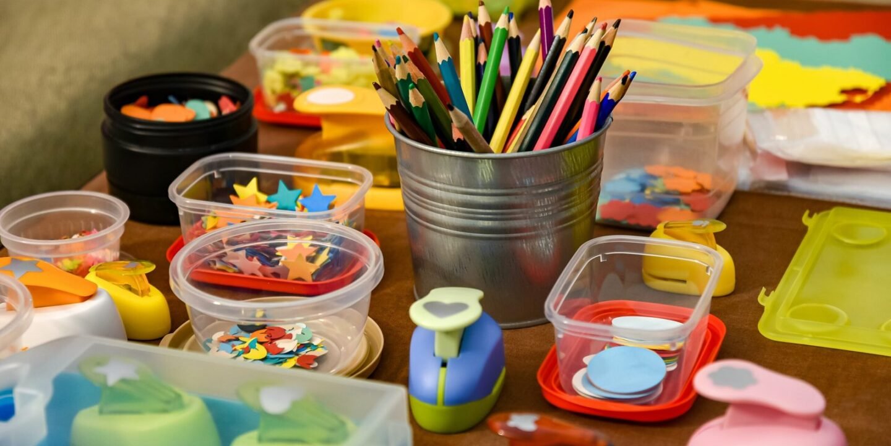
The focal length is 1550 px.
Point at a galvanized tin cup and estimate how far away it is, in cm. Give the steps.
Pixel: (499, 220)
Edge pixels: (408, 226), (593, 213)
Apparent size = sqrt((593 - 408)^2 + (226 - 213)^2) = 185 px
Actual size: about 9.8 cm
Distance from the camera = focal length * actual size / apparent size = 1550 * 9.8 / 185 = 82.1 cm
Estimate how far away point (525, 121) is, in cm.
82.7
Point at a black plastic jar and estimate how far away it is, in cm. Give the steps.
Pixel: (167, 141)
Edge pixels: (109, 186), (241, 84)
Apparent size = sqrt((241 - 109)^2 + (186 - 84)^2) = 167 px
Actual size: about 10.2 cm
Distance from the camera = focal length * actual size / apparent size = 1550 * 10.2 / 167 = 94.7 cm
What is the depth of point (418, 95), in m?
0.79
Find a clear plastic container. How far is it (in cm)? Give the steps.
Pixel: (281, 295)
Edge pixels: (170, 279), (374, 288)
Apparent size = sqrt((374 - 170)^2 + (288 - 279)^2) = 204 px
Actual size: about 10.9 cm
Distance from the camera = focal length * actual size / apparent size = 1550 * 10.9 / 204 = 82.8 cm
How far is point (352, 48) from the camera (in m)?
1.14
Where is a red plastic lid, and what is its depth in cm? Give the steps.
Pixel: (270, 282)
Edge pixels: (167, 259), (352, 280)
Apparent size = sqrt((352 - 167)^2 + (280 - 259)^2) = 186 px
Actual size: about 10.5 cm
Distance from the camera = focal length * actual size / apparent size = 1550 * 10.5 / 186 = 87.5 cm
